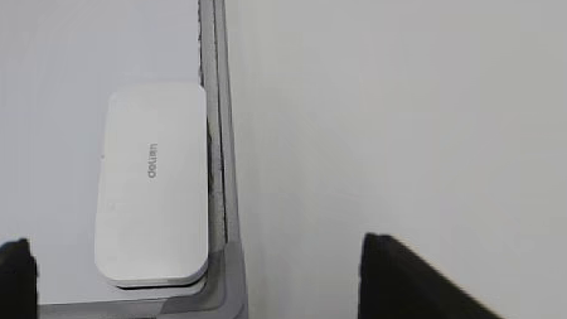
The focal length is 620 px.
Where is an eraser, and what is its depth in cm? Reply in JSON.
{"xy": [154, 182], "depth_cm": 35.0}
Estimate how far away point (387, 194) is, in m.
0.364
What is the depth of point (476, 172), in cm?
36.8
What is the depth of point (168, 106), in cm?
38.5
